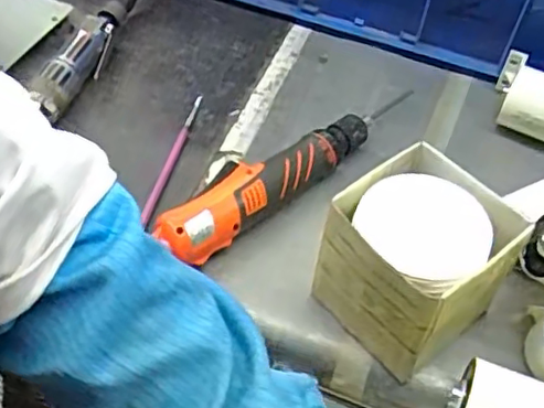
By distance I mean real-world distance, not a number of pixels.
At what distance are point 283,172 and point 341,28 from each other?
22.2 centimetres

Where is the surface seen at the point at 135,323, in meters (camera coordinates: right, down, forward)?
(-0.065, 0.057, 0.320)

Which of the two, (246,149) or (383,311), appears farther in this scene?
(246,149)

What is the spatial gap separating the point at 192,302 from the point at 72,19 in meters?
0.464

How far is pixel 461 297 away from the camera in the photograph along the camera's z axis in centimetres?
44.8

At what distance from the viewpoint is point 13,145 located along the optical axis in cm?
27.5

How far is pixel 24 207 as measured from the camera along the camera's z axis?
285 mm

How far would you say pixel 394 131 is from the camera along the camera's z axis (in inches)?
25.67

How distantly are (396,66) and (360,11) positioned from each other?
0.069 m

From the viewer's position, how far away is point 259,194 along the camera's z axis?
0.555m

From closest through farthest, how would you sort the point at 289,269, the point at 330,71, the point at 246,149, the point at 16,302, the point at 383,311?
the point at 16,302
the point at 383,311
the point at 289,269
the point at 246,149
the point at 330,71

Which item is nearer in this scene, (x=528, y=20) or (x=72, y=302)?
(x=72, y=302)

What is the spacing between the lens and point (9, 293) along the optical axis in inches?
11.71

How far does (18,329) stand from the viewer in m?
0.321

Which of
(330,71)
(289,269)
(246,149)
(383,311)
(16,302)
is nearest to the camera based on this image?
(16,302)

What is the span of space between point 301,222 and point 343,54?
0.229 meters

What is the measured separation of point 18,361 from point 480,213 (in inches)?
12.49

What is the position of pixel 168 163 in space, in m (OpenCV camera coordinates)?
(-0.101, -0.039, 0.659)

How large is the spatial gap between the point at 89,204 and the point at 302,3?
475mm

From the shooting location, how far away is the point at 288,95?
675mm

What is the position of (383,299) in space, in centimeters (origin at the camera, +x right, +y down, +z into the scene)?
(7.5, 6.4, 45.5)

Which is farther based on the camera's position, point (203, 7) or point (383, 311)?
point (203, 7)

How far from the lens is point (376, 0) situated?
69.0 cm
